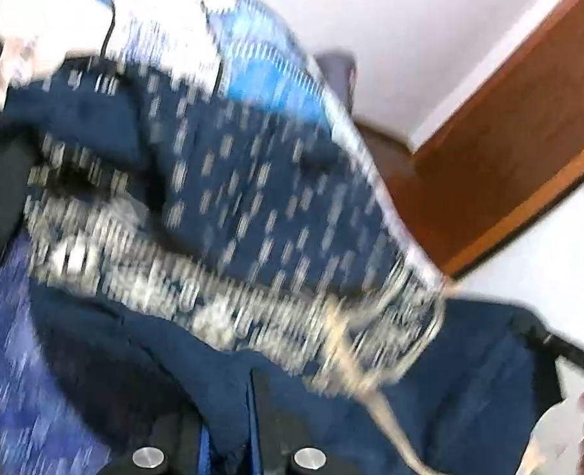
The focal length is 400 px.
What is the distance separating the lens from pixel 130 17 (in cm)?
48.8

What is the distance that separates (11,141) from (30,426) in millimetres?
219

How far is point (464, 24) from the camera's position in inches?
65.86

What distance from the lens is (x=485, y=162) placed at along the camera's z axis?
1.922m

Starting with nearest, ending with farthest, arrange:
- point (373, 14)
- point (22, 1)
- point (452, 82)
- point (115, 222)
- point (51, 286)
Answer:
point (51, 286) → point (115, 222) → point (22, 1) → point (373, 14) → point (452, 82)

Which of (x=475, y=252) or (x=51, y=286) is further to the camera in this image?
(x=475, y=252)

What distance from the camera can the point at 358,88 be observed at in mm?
1876

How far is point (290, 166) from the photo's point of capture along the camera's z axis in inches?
13.75

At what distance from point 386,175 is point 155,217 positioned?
187.9 cm

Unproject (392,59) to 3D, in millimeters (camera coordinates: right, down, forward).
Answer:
(512, -874, 1771)

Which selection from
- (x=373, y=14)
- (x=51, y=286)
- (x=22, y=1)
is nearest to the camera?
(x=51, y=286)

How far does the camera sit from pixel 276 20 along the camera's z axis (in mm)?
748

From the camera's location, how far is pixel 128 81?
330 millimetres

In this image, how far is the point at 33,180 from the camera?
25.0cm

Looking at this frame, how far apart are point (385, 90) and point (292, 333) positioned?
1.908 m

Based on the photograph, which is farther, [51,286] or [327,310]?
[327,310]

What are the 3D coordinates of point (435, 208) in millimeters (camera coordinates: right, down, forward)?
(819, -179, 2145)

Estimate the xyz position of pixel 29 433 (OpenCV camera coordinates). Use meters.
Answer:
(-0.145, 0.108, 0.166)

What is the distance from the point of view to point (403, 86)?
194.1 centimetres

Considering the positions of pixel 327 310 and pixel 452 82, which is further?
pixel 452 82

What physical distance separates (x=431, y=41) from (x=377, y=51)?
1.040ft

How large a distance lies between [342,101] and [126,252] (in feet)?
4.926

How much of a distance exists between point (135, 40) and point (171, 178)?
337mm
